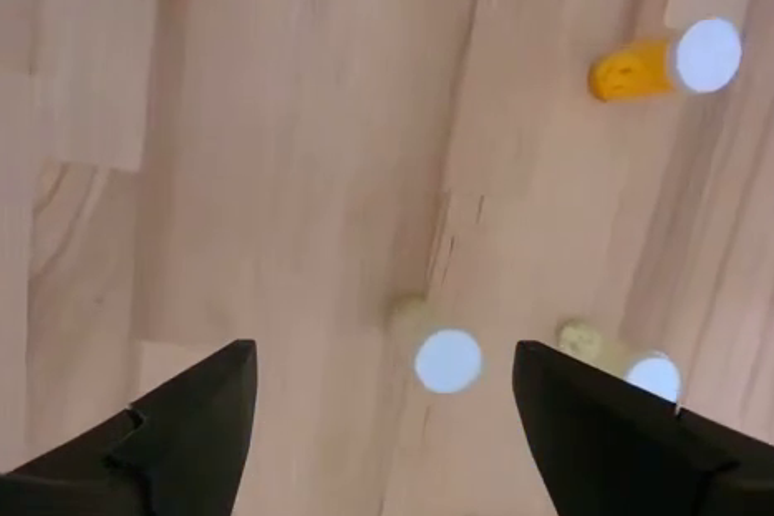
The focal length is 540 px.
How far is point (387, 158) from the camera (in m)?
0.25
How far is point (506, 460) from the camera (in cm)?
28.7
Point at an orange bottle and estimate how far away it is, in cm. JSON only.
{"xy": [663, 63], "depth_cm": 20.8}
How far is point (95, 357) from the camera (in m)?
0.25
